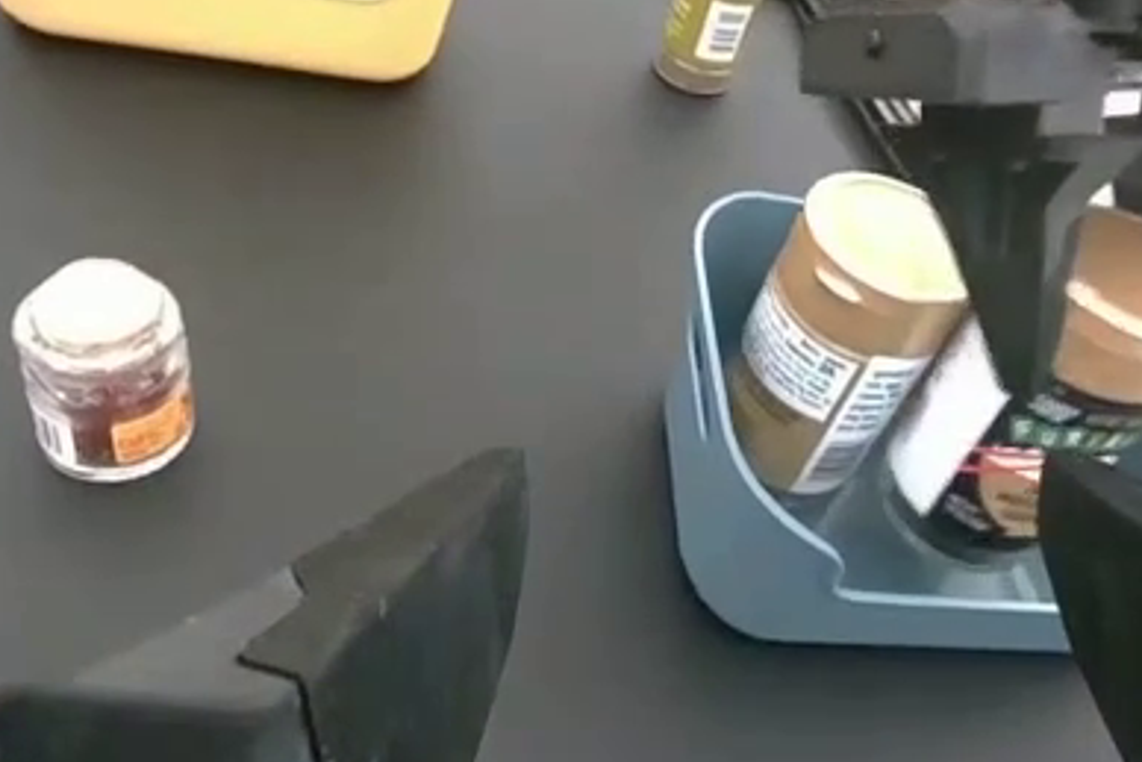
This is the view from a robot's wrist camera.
(1) Need the jar @ <101, 336>'s length. (Unit: cm) Answer in JSON.
Solution: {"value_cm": 6.5}
(2) the depth at the blue bin @ <819, 578> in cm? Answer in JSON.
Solution: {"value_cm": 26.3}
(3) In this image, which is closer: the tan lid @ <878, 233> or the jar @ <101, 336>? Answer in JSON.
Solution: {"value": "jar"}
